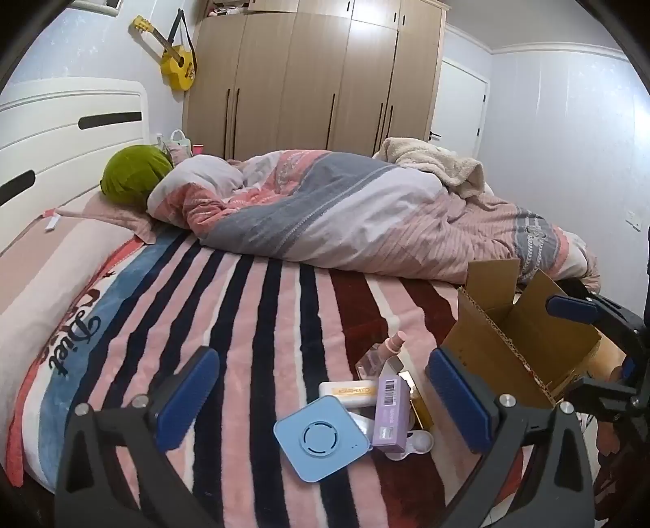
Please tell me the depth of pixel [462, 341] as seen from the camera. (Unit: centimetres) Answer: 25.0 centimeters
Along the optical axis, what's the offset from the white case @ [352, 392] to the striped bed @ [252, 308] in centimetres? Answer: 12.6 centimeters
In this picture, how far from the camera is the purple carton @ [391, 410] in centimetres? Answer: 22.8 centimeters
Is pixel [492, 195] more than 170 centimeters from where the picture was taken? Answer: no
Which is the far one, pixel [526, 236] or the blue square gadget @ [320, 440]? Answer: pixel [526, 236]
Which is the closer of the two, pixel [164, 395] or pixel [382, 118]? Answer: pixel [164, 395]
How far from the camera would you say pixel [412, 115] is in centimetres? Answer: 175.0 centimeters
